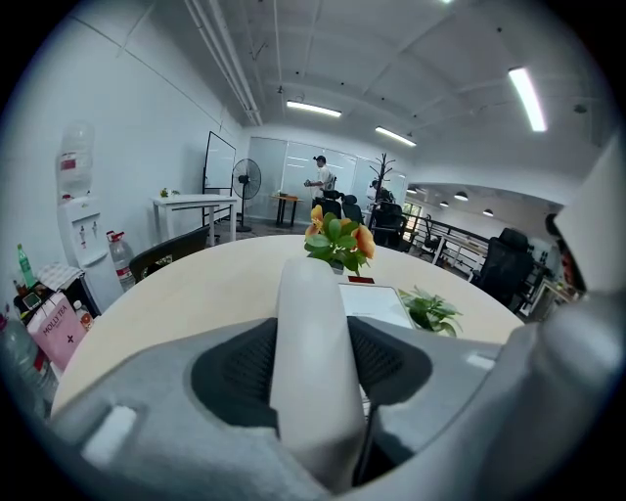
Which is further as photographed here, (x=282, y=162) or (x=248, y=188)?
(x=282, y=162)

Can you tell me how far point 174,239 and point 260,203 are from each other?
399.5cm

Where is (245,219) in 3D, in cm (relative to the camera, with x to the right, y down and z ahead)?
(-184.9, -77.2, 379.8)

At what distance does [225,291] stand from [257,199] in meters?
4.438

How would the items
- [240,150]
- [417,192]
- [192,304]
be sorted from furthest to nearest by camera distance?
[417,192], [240,150], [192,304]

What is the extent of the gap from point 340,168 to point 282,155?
180.4cm

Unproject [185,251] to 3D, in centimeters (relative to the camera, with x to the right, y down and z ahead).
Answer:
(-63.2, 2.1, 60.1)

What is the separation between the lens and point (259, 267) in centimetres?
32.2

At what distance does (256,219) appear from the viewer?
13.104 feet

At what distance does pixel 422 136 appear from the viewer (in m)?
3.449

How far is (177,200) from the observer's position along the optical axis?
0.961m

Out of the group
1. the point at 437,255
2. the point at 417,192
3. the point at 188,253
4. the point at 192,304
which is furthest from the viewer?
the point at 417,192

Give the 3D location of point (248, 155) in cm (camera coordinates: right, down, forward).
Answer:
(-181.6, -264.9, 362.1)

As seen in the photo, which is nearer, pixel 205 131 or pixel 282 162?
pixel 205 131

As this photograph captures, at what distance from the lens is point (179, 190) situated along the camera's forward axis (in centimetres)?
162.3

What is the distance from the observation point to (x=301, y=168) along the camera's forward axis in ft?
13.216

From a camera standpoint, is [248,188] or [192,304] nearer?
[192,304]

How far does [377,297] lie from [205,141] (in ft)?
10.623

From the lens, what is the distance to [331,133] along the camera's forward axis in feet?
12.323

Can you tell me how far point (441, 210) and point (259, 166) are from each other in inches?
297.92

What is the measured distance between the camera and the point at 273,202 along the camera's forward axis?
4.231m

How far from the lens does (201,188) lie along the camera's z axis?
2206mm

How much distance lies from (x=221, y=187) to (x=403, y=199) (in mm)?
5670
